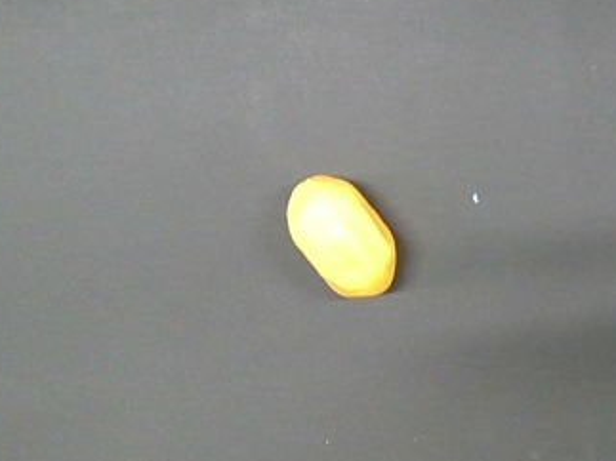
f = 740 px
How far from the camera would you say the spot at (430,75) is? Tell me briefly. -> In camera coordinates, the spot at (430,75) has a depth of 0.512 m.
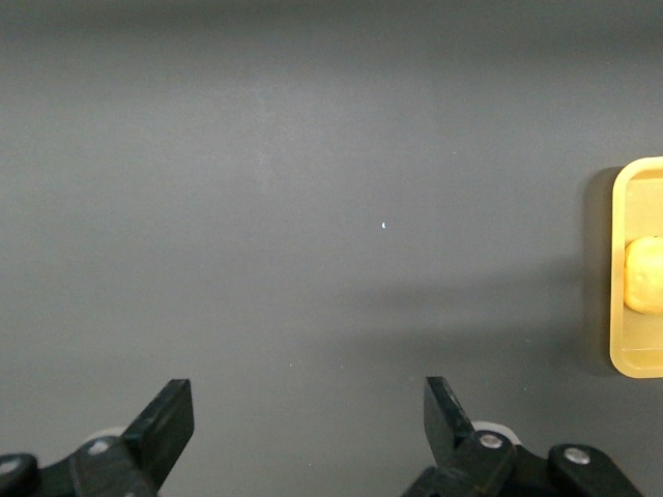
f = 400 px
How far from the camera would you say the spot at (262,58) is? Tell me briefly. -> In camera coordinates, the spot at (262,58) has a depth of 0.481 m.
